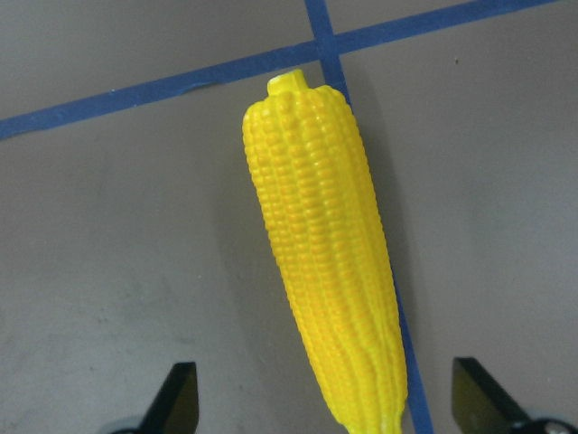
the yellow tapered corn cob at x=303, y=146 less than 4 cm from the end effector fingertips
no
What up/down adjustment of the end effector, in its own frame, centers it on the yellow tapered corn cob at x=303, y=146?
up by 8.5 cm
